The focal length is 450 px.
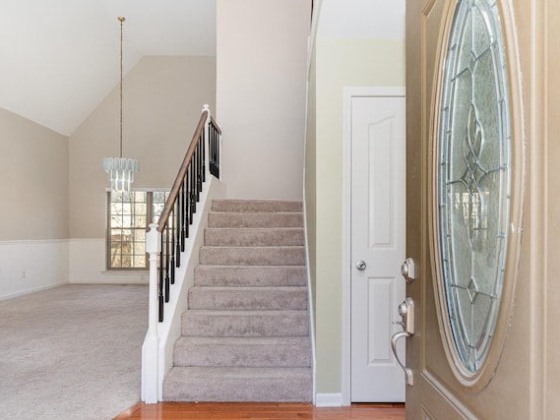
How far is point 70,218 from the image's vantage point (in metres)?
8.97

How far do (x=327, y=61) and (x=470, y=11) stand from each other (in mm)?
2336

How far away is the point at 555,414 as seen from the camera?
573mm

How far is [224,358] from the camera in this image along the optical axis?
327 centimetres

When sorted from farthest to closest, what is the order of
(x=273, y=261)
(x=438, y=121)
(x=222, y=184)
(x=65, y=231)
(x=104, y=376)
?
(x=65, y=231), (x=222, y=184), (x=273, y=261), (x=104, y=376), (x=438, y=121)

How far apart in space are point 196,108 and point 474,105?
8.48 m

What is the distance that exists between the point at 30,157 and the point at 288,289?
604 centimetres

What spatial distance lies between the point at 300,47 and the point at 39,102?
14.7ft

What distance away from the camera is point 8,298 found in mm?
7092

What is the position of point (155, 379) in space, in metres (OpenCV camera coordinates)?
(-0.83, 1.12, 3.02)

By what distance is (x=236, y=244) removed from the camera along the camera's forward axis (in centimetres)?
441

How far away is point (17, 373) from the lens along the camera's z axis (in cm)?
353

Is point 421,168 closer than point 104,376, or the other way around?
point 421,168

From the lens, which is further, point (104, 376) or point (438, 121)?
point (104, 376)

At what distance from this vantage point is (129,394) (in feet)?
10.2

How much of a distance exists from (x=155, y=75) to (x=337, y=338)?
740 centimetres

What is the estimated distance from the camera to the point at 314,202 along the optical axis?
3.22m

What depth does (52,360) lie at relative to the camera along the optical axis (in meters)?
3.86

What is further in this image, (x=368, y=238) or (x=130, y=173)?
(x=130, y=173)

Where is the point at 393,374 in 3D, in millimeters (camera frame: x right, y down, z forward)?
(769, 1116, 3077)

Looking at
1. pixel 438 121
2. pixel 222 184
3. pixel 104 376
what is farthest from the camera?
pixel 222 184

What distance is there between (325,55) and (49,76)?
228 inches

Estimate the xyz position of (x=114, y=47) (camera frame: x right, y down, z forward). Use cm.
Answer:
(-286, -281, 790)
